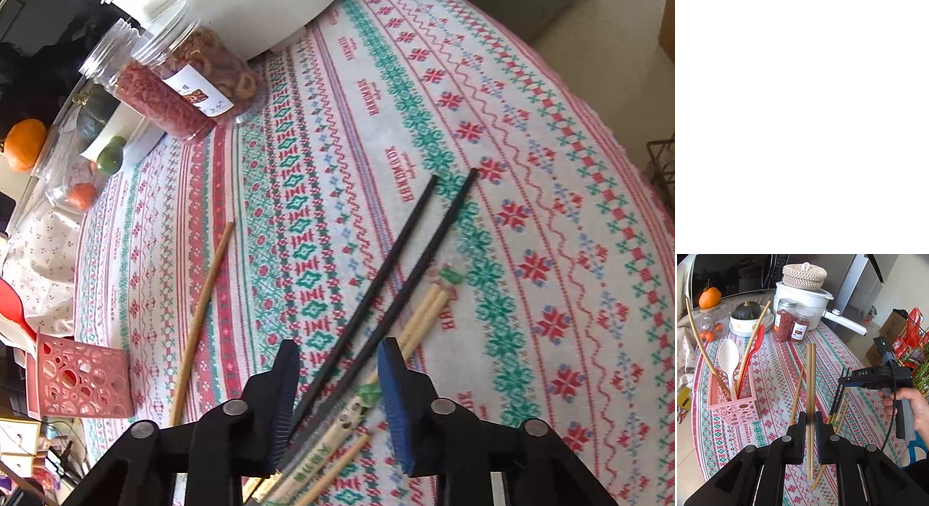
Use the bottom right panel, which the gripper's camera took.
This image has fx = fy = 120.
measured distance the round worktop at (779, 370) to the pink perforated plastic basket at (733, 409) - 185 mm
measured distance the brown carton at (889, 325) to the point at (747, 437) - 1250 mm
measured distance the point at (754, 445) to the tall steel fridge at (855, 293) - 765 mm
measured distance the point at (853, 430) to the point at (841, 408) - 65 mm
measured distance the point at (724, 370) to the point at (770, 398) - 130 mm
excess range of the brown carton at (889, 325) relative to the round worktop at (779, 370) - 474 mm
